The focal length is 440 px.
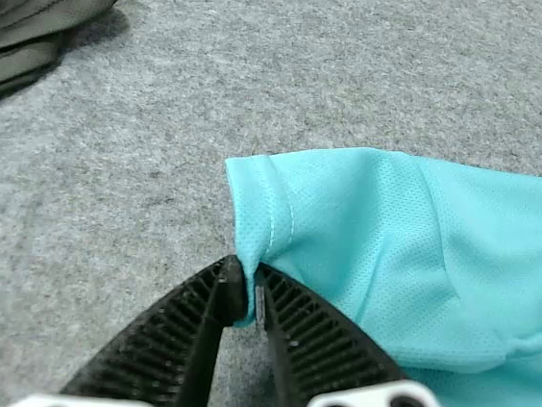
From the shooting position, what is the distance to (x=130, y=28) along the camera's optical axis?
0.246m

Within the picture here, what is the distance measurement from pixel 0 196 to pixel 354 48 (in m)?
0.190

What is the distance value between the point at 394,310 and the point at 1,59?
0.673 ft

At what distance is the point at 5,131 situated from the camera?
0.202 metres

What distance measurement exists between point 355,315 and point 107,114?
15.0 centimetres

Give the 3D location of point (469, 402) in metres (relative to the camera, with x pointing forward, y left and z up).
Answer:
(0.135, -0.060, -0.060)

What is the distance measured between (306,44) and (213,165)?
9.7 centimetres

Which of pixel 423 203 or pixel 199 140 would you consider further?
pixel 199 140

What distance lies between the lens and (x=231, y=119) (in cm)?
21.1

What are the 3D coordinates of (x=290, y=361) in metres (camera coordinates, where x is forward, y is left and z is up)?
(0.089, -0.004, -0.032)

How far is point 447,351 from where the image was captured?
132mm

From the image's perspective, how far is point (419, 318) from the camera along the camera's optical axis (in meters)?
0.137

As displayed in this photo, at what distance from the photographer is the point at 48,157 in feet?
0.638

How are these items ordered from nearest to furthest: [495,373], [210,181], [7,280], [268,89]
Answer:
[495,373] < [7,280] < [210,181] < [268,89]

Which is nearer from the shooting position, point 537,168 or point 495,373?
point 495,373

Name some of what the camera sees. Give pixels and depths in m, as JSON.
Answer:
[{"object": "olive shirt", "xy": [25, 20], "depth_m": 0.207}]

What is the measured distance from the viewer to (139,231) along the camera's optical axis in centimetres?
17.6

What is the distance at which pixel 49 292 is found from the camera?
0.161 meters
